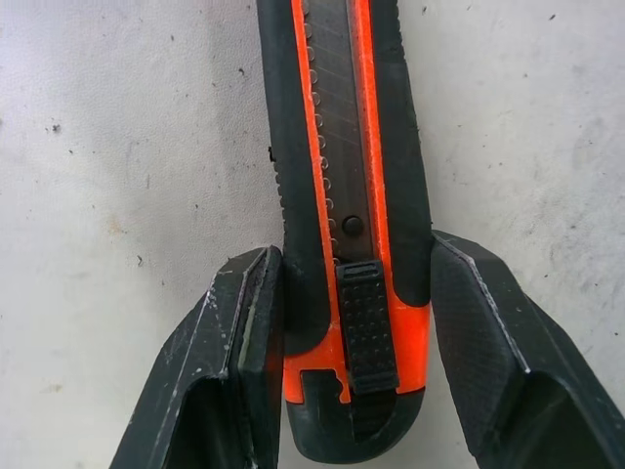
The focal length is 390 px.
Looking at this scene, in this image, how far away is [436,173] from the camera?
0.099m

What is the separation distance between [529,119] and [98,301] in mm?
130

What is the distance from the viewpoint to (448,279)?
3.32 inches

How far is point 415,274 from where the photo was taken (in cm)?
9.3

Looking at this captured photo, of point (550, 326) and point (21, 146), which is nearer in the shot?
point (550, 326)

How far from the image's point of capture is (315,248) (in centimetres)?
9.2

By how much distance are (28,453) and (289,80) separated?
5.14 inches

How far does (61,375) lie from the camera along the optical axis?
10.9 centimetres

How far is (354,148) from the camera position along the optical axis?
9.1 cm

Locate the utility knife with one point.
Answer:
(348, 194)

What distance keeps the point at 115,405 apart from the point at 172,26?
0.349 feet

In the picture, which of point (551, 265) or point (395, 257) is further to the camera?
point (551, 265)

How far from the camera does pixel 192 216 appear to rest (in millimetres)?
101

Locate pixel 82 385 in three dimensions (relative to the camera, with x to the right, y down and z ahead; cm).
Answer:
(-6.7, 4.4, 11.0)

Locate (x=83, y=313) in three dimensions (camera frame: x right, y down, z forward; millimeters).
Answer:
(-65, 22, 106)

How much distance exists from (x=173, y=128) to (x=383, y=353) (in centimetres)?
7.7

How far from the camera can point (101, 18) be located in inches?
3.70

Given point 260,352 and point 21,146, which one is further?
point 21,146
